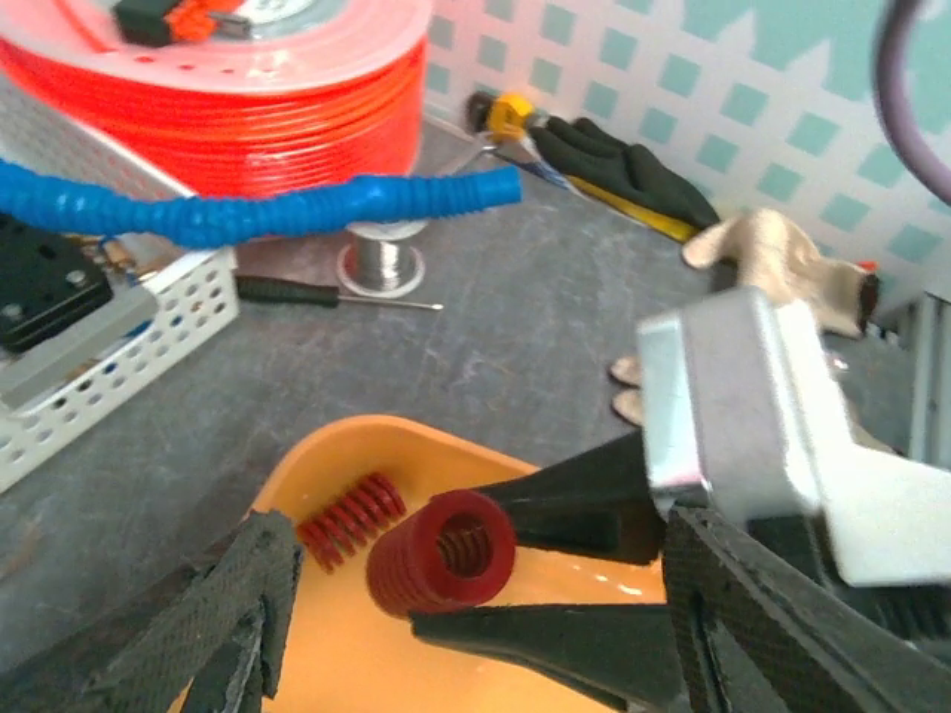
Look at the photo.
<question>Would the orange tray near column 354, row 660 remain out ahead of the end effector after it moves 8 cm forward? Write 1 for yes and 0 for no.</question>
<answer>1</answer>
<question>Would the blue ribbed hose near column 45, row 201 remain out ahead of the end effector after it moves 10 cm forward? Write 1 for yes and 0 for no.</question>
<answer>1</answer>
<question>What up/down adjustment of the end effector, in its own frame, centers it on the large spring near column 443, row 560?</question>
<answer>down 3.9 cm</answer>
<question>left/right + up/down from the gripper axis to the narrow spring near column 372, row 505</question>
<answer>left 6.2 cm, down 12.8 cm</answer>
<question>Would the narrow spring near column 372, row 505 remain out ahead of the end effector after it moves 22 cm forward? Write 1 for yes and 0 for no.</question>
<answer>0</answer>
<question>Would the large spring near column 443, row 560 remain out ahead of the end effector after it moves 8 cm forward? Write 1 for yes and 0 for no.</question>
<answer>0</answer>
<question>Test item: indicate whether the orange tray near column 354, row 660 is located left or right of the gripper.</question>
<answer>left</answer>
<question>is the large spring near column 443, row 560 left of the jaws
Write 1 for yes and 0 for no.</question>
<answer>1</answer>
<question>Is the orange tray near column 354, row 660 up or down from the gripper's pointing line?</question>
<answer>down</answer>
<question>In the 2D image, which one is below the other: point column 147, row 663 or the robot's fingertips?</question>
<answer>point column 147, row 663</answer>
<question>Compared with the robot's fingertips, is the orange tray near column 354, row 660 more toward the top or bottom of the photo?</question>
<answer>bottom</answer>
